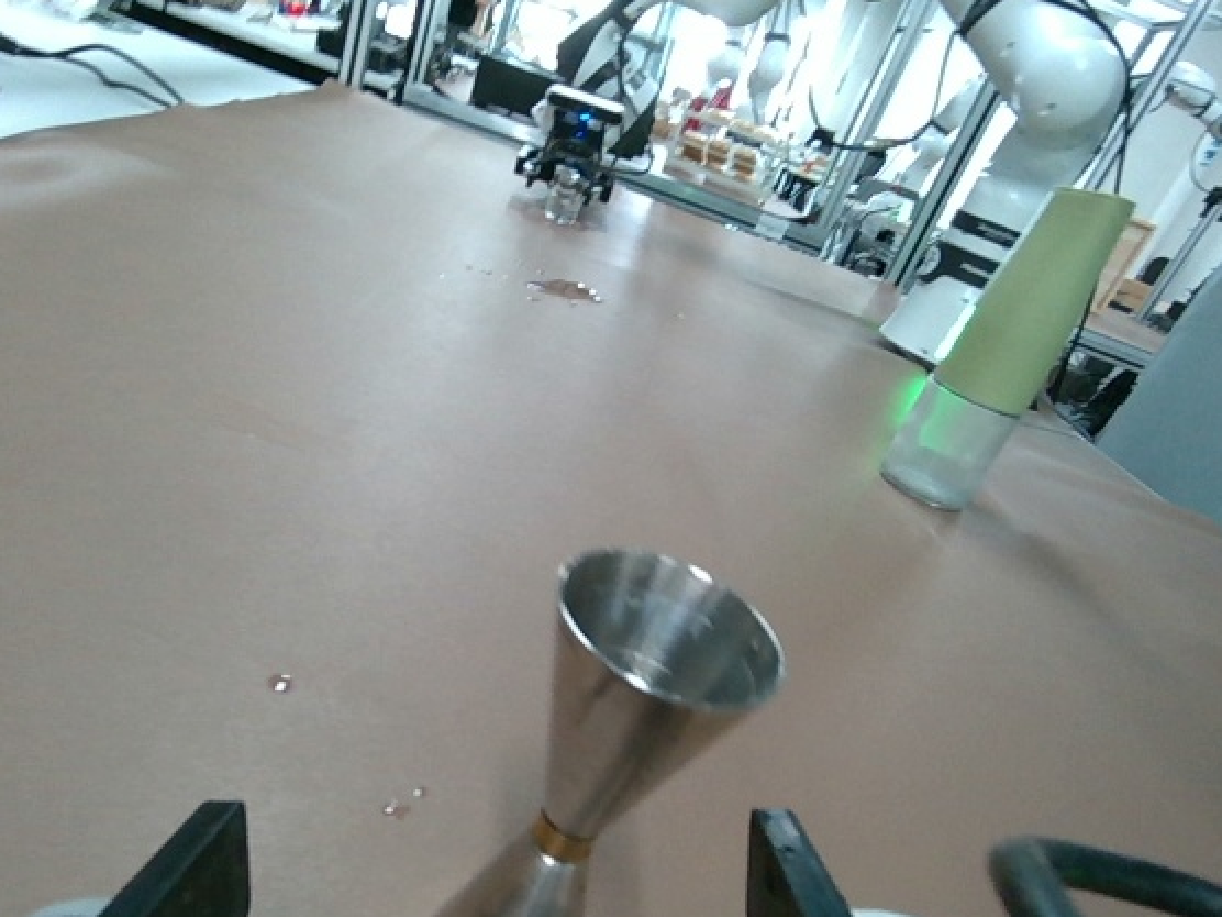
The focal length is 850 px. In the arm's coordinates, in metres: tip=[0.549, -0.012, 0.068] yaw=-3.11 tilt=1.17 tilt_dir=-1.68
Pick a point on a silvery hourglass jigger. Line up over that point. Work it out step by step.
Silvery hourglass jigger: pixel (605, 808)
Going straight down, the gripper lands: below the picture
Gap right in the picture: about 0.023 m
Gap up in the picture: about 0.017 m
Picture right, in the arm's axes = (cos(yaw), sin(yaw)) = (cos(-3.11), sin(-3.11)) = (-1.000, -0.032)
Picture up, in the arm's axes = (-sin(yaw), cos(yaw)) = (0.032, -1.000)
Move = gap right * picture right + gap up * picture up = 0.023 * (-1.000, -0.032) + 0.017 * (0.032, -1.000) = (-0.022, -0.018) m
New position = tip + move = (0.549, -0.012) + (-0.022, -0.018) = (0.527, -0.030) m
Distance to move = sqrt((-0.022)^2 + (-0.018)^2) = 0.028 m
Lined up to begin with (within 0.02 m)? 0.028 >= 0.02, so no
